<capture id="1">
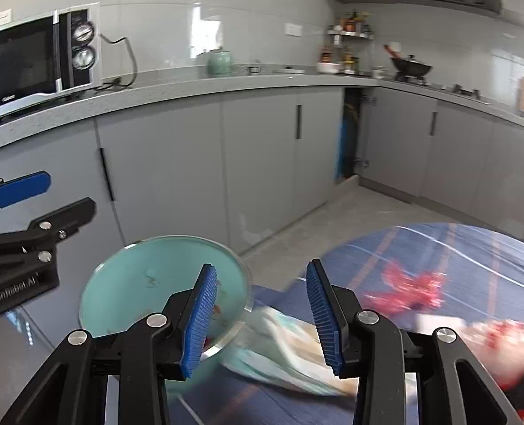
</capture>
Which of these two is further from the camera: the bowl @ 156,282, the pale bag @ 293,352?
the bowl
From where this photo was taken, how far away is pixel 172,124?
about 70.3 cm
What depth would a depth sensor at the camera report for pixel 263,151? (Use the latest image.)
about 101.7 cm
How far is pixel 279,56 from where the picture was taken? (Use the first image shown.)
about 161.5 cm
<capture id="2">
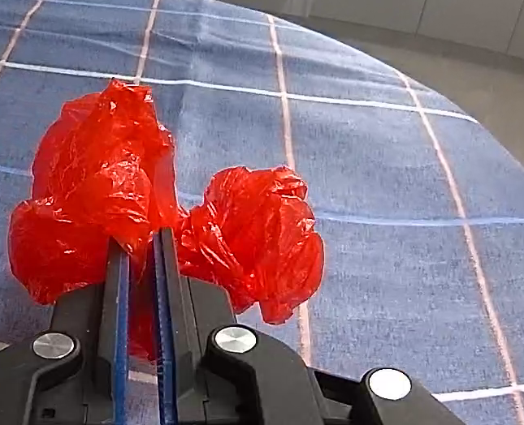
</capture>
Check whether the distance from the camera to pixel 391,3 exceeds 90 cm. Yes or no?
yes
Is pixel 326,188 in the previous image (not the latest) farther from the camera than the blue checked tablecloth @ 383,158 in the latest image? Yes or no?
yes
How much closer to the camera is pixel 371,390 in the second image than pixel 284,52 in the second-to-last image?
155.1 cm
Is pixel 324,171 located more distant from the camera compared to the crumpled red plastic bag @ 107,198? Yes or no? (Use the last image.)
yes
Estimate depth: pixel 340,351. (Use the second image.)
about 18.8 cm
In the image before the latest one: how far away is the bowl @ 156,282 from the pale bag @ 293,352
about 30.6 cm
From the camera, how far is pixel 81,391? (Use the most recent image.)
about 7.3 cm
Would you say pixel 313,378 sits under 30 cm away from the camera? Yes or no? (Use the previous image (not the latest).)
yes
